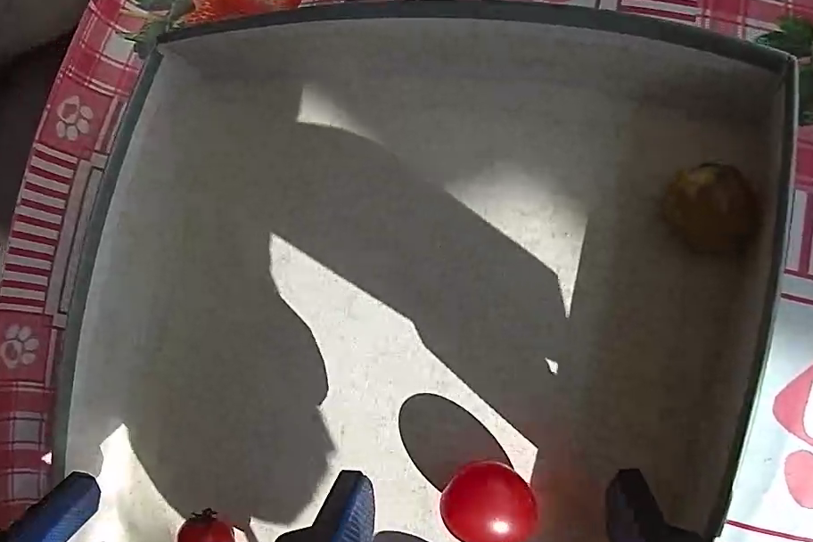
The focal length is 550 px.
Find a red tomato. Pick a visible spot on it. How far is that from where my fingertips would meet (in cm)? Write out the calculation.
Where the fingertips would meet: pixel (491, 496), depth ≈ 12.9 cm
Red tomato: pixel (488, 503), depth ≈ 12.9 cm
Ahead = object depth − fingertip depth = 12.9 − 12.9 = 0.0 cm
Right of the fingertips ≈ -0.1 cm
Down from the fingertips ≈ 0.1 cm
Distance = √(ahead² + right² + down²) = √(0.0² + (-0.1)² + 0.1²) = 0.1 cm
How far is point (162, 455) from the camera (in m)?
0.18
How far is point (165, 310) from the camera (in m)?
0.19
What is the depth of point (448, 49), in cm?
14.4
